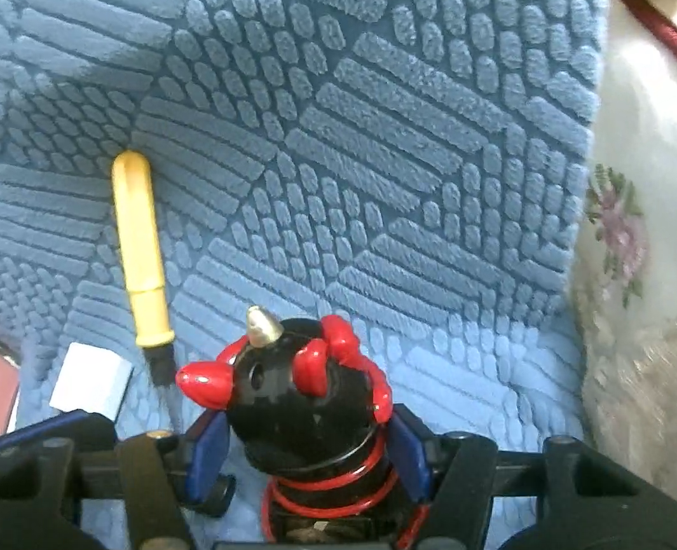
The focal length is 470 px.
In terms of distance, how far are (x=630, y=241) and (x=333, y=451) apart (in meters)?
0.156

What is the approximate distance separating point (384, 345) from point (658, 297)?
14.2cm

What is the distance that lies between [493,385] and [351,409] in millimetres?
135

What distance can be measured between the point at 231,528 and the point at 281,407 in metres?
0.132

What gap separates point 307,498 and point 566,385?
0.158 metres

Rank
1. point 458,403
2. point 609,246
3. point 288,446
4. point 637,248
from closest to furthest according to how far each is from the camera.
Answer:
point 288,446 → point 637,248 → point 609,246 → point 458,403

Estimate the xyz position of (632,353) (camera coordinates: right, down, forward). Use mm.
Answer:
(125, 31, 170)

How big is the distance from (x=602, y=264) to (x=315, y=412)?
0.166m

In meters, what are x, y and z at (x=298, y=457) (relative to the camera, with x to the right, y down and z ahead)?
(-0.010, 0.046, 0.113)

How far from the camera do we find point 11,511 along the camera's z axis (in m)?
0.051

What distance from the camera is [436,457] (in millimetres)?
93

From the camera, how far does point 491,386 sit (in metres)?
0.227

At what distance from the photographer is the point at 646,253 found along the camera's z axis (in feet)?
0.539

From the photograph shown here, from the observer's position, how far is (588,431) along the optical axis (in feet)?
0.653

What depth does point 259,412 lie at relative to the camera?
113 millimetres

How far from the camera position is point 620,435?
175 millimetres

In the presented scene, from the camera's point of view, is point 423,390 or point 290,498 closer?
point 290,498

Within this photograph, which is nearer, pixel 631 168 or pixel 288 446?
pixel 288 446

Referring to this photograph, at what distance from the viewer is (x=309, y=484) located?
0.116 metres

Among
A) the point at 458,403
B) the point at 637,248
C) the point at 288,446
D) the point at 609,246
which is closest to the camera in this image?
the point at 288,446

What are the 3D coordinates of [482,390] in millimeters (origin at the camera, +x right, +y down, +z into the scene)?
(73, 57, 226)

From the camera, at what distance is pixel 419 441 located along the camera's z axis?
10.0cm

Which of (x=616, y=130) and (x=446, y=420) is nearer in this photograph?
(x=616, y=130)
